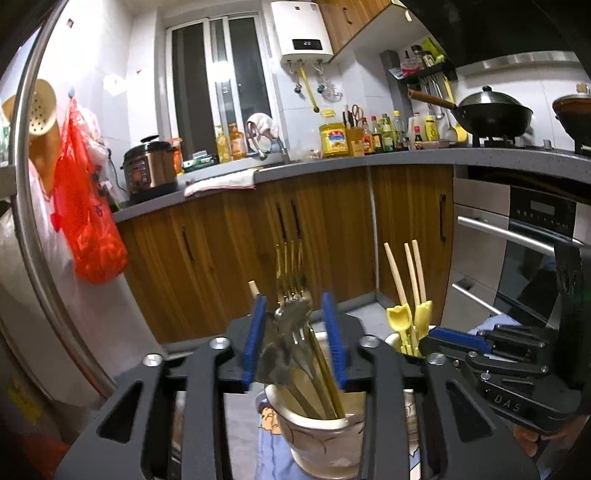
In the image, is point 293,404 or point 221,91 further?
point 221,91

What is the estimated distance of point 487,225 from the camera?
1.330 feet

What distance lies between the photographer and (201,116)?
51.98 inches

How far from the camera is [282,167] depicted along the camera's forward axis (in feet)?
2.81

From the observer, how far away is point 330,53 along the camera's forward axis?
109.7cm

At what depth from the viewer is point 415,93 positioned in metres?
0.51

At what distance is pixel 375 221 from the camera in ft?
3.40

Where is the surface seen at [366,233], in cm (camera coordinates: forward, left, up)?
(105.3, -33.6, 5.1)

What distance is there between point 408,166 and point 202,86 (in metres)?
1.49

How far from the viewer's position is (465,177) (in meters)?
0.52

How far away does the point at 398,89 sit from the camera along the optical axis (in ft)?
3.58

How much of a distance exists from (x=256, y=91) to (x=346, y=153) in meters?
0.83

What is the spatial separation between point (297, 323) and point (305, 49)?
1586 mm

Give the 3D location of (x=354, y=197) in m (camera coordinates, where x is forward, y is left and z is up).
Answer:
(0.989, -0.264, 0.208)

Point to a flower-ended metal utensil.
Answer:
(292,318)

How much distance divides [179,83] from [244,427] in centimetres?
204.9

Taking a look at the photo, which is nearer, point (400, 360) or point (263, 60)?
point (400, 360)

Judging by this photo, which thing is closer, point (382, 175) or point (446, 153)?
point (446, 153)
